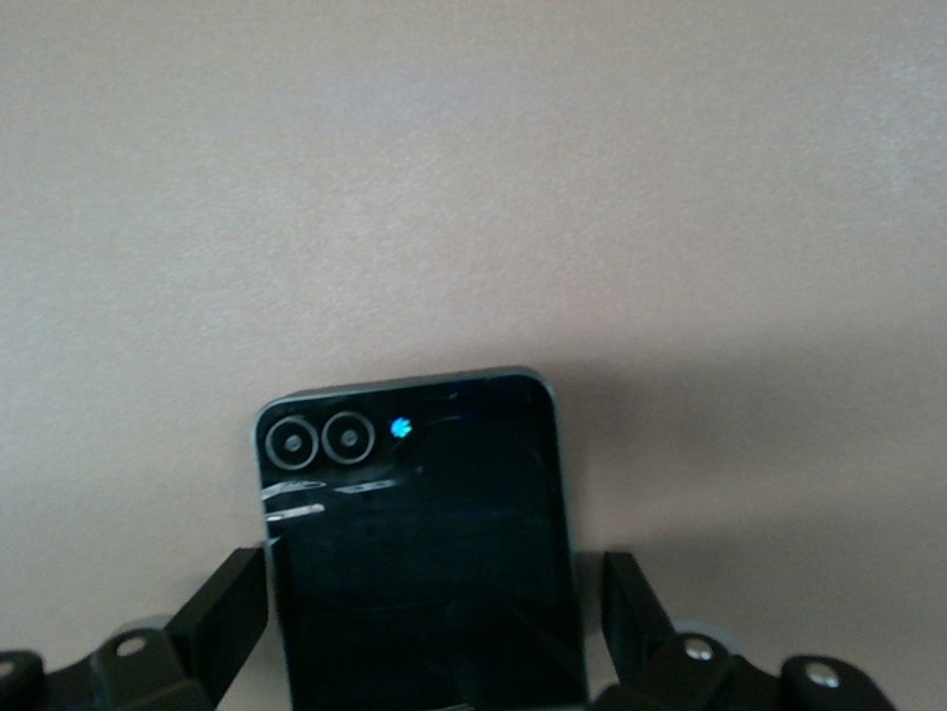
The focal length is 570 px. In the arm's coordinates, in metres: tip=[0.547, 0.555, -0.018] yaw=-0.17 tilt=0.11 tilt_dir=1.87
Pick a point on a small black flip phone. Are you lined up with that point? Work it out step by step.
Small black flip phone: at (416, 550)
Going straight down, the gripper lands at: (439, 566)
Error right in the picture ~ -0.002 m
Error up in the picture ~ 0.016 m
Picture right, in the arm's axes = (cos(yaw), sin(yaw)) = (cos(-0.17), sin(-0.17)) = (0.986, -0.169)
Picture up, in the arm's axes = (-sin(yaw), cos(yaw)) = (0.169, 0.986)
Move = error right * picture right + error up * picture up = -0.002 * (0.986, -0.169) + 0.016 * (0.169, 0.986) = (0.001, 0.016) m
New position = tip + move = (0.547, 0.555) + (0.001, 0.016) = (0.548, 0.571) m
Length of the move = sqrt(0.001**2 + 0.016**2) = 0.016 m
Lined up (within 0.02 m)? 0.016 < 0.02, so yes
